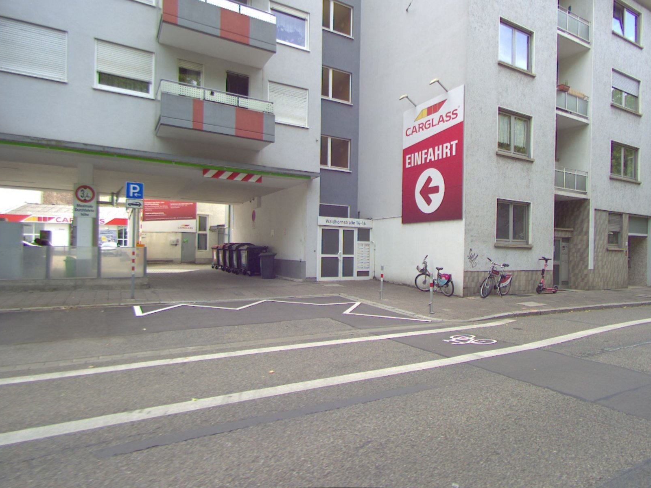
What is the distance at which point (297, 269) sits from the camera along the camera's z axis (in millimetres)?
15668

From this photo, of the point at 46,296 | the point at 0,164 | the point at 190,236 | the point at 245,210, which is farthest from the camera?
the point at 190,236

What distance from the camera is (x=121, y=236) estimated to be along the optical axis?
4843 centimetres

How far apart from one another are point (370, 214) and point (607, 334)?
10518mm

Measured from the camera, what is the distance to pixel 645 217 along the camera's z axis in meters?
17.8

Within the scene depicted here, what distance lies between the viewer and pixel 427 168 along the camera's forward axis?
1342 cm

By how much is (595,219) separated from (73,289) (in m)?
18.5

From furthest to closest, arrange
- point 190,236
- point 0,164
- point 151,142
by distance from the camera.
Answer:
1. point 190,236
2. point 0,164
3. point 151,142

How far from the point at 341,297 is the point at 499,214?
8304mm

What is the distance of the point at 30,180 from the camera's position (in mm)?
17766

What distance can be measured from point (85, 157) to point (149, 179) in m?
4.02

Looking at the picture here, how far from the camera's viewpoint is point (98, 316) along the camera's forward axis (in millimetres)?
8238

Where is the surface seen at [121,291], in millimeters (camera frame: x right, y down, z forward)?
(-5576, 1252, 11252)

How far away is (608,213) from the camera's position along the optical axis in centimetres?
1648

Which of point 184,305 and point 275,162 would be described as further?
point 275,162

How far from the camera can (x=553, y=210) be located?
1648cm

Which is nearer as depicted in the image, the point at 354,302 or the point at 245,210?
the point at 354,302

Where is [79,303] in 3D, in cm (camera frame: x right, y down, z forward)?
(-568, 133, 953)

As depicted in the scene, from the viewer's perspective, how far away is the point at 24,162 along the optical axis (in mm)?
13605

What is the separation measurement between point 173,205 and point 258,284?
16.8m

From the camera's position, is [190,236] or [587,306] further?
[190,236]

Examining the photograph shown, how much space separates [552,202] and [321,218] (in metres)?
9.80

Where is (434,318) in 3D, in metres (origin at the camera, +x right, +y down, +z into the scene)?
(2.41, 1.57, 8.73)
